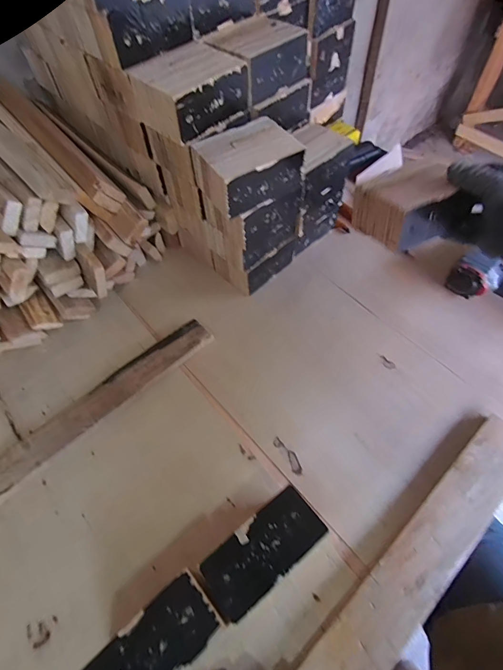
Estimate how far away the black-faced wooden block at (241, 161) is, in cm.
49.4
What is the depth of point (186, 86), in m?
0.459
